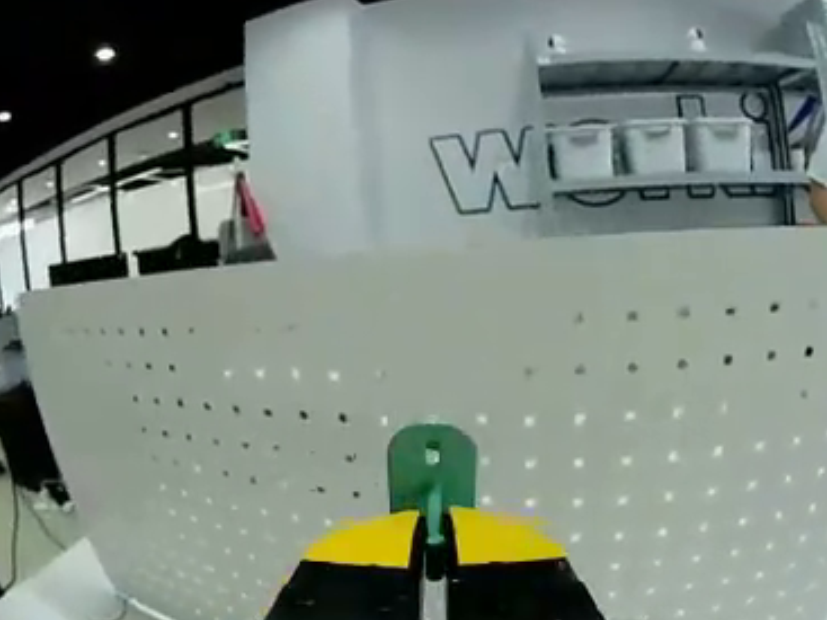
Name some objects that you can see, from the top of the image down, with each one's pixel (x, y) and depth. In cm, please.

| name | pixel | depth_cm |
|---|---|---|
| white storage bin | [713, 143] | 177.6 |
| white storage bin | [652, 147] | 188.7 |
| white storage bin | [584, 152] | 198.6 |
| black monitor | [111, 267] | 243.4 |

